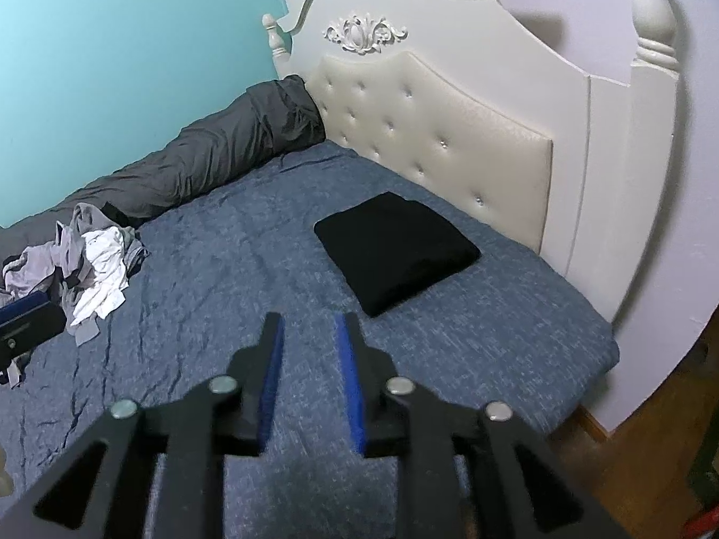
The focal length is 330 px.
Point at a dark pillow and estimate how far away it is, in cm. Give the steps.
Position in the image: (389, 246)
Opposite edges: (341, 271), (442, 217)
Span in pixels = √((442 - 341)² + (271 - 217)²) = 115 px
Actual span ≈ 22.0 cm
Distance = focal length · actual span / span in pixels = 330 · 22.0 / 115 = 63.1 cm
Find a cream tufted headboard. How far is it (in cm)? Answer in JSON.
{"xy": [416, 68], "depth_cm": 59.0}
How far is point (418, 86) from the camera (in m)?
0.614
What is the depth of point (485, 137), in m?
0.513
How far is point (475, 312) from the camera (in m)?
0.450
